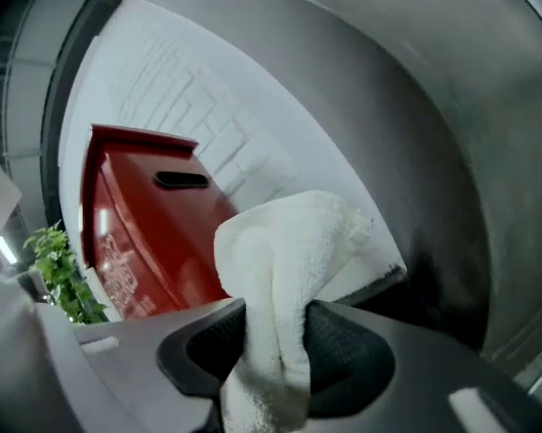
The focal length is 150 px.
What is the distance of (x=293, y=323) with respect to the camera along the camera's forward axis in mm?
78

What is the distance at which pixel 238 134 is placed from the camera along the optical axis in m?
0.298

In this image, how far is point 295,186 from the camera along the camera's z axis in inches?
11.16

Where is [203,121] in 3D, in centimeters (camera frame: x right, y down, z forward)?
(-15.6, -22.2, 31.9)

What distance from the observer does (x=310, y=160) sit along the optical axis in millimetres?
262

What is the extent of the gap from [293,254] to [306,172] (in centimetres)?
21.2

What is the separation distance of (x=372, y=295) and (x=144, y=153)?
1.424 feet

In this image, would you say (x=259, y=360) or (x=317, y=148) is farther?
(x=317, y=148)

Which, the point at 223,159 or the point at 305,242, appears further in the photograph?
the point at 223,159

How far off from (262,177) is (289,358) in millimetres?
281

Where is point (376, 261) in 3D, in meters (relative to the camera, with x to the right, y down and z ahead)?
(0.199, 0.083, 0.250)

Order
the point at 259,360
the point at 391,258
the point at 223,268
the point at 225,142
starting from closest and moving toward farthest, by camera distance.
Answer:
the point at 259,360
the point at 223,268
the point at 391,258
the point at 225,142

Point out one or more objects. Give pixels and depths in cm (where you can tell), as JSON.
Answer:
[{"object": "box", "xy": [140, 223]}, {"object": "cloth", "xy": [284, 274], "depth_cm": 8.8}]

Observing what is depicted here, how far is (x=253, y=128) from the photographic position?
28.4 centimetres

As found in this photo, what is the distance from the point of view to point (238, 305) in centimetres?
7.9

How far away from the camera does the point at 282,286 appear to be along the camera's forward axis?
86 millimetres

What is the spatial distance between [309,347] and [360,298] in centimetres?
24.9

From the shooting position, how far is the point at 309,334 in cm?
7.5
